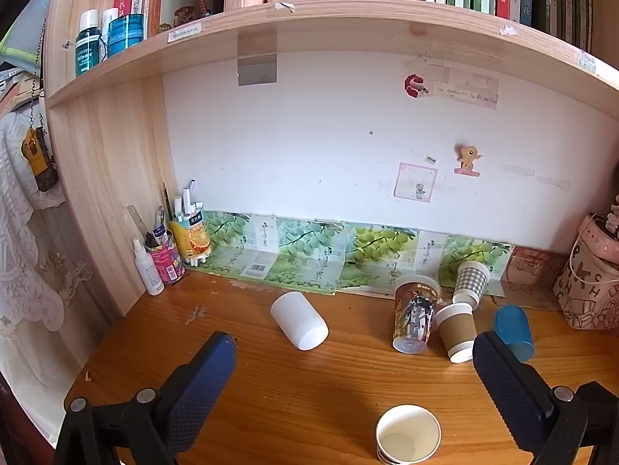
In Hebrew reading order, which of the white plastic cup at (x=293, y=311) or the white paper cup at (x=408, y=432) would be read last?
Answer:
the white plastic cup
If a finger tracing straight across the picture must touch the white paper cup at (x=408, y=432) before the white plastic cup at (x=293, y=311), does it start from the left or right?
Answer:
right
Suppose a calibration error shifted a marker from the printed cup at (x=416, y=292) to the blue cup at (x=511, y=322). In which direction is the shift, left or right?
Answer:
right
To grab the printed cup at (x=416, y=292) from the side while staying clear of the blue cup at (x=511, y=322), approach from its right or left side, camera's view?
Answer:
left
